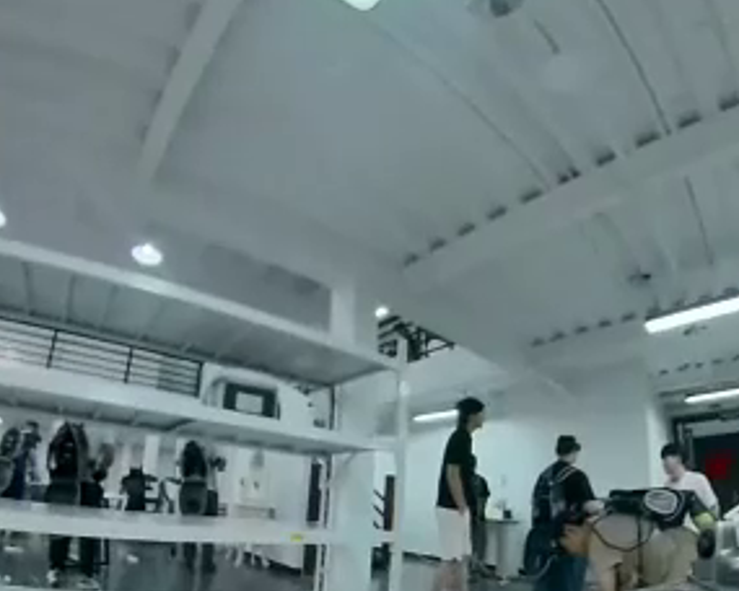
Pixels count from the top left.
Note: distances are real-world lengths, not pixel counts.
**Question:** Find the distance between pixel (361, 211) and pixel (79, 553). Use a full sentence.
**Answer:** The segment joining pixel (361, 211) and pixel (79, 553) has a length of 10.5 ft.

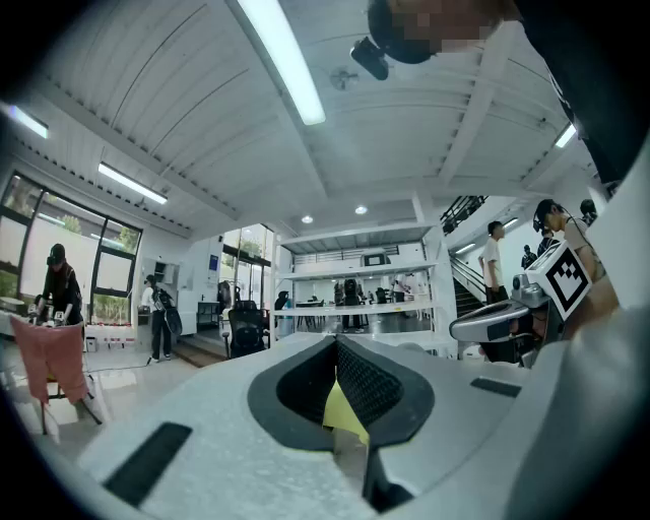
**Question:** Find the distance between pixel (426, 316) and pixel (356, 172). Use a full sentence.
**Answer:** The segment joining pixel (426, 316) and pixel (356, 172) has a length of 13.6 ft.

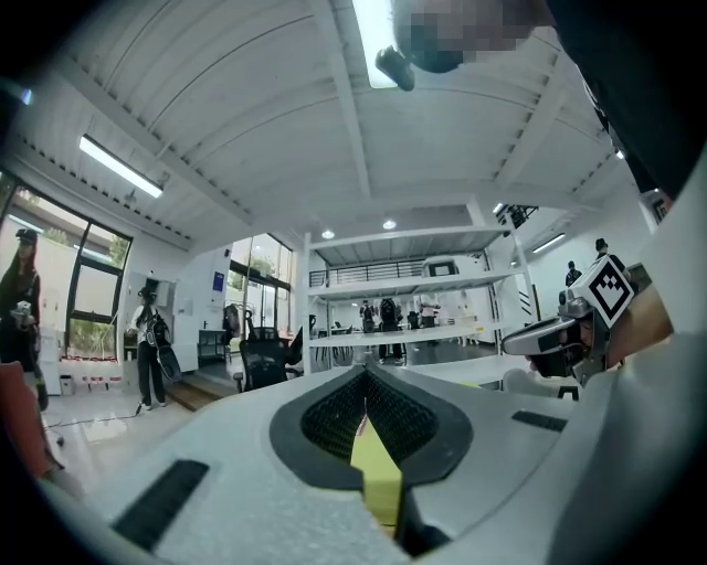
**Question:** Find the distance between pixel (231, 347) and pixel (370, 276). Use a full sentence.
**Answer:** The segment joining pixel (231, 347) and pixel (370, 276) has a length of 18.5 ft.

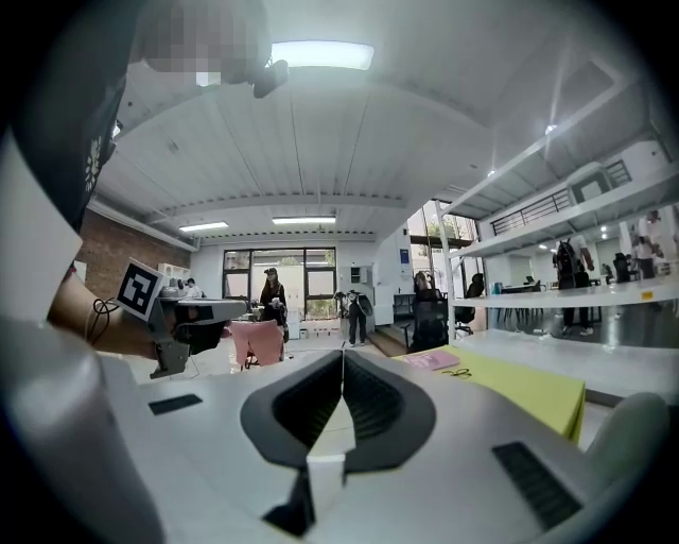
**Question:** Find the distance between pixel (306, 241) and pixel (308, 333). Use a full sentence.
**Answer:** The segment joining pixel (306, 241) and pixel (308, 333) has a length of 8.4 ft.

